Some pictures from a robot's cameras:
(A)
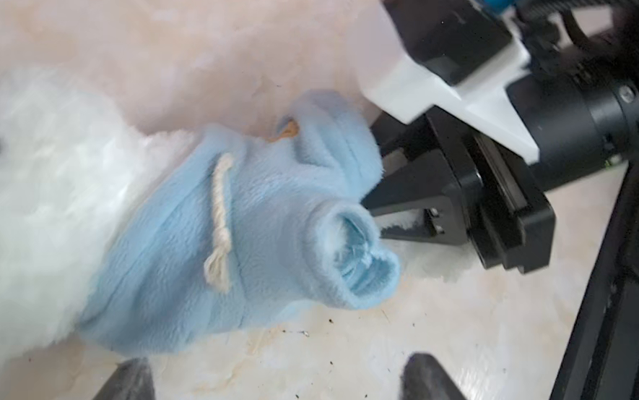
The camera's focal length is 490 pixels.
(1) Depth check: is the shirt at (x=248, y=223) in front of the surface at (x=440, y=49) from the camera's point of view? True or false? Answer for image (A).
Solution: False
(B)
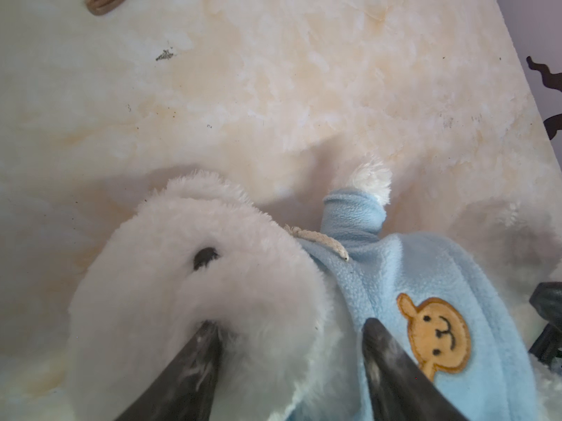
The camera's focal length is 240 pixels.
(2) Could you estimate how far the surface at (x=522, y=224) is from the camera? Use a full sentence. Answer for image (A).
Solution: Measured from the camera, the surface at (x=522, y=224) is 20.3 centimetres away.
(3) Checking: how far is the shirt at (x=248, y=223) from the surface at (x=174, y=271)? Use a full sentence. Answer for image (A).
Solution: The distance from the shirt at (x=248, y=223) to the surface at (x=174, y=271) is 3.6 centimetres.
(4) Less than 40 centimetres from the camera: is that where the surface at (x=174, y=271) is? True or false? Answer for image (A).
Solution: True
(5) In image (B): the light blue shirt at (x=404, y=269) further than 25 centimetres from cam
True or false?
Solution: False
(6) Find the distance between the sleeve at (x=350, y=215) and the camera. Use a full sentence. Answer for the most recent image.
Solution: The distance from the camera to the sleeve at (x=350, y=215) is 16.8 centimetres.
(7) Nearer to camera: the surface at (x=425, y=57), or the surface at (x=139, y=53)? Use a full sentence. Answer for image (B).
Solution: Comparing the surface at (x=425, y=57) with the surface at (x=139, y=53), the nearer to the camera is the surface at (x=139, y=53).
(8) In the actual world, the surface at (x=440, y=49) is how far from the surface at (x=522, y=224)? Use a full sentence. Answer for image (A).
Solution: Between the surface at (x=440, y=49) and the surface at (x=522, y=224), the distance is 8.4 centimetres.
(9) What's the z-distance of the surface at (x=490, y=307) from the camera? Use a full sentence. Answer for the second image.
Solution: Seen from the camera, the surface at (x=490, y=307) lies at a depth of 12.7 centimetres.
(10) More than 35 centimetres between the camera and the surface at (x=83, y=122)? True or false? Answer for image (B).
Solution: False
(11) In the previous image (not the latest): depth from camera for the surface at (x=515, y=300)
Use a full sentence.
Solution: The camera is separated from the surface at (x=515, y=300) by 37.8 centimetres.
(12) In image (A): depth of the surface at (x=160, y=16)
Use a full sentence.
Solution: From the lens, the surface at (x=160, y=16) is about 39.9 centimetres away.
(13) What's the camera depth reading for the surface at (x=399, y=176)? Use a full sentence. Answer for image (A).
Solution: The surface at (x=399, y=176) lies at roughly 22.7 centimetres from the camera.
